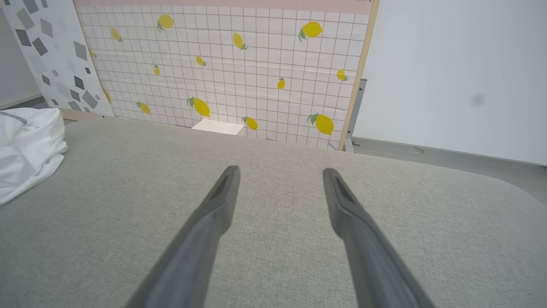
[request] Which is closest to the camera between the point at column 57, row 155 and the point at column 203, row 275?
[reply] point at column 203, row 275
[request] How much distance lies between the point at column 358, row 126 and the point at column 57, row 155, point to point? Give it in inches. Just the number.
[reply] 43.8
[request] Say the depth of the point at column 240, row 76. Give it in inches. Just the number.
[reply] 35.5
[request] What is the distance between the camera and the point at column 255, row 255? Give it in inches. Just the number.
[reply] 9.2
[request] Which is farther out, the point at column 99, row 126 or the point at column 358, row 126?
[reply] point at column 358, row 126
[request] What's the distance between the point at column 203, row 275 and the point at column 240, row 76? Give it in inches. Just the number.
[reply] 36.2
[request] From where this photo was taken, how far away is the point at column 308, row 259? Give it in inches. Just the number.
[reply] 9.1
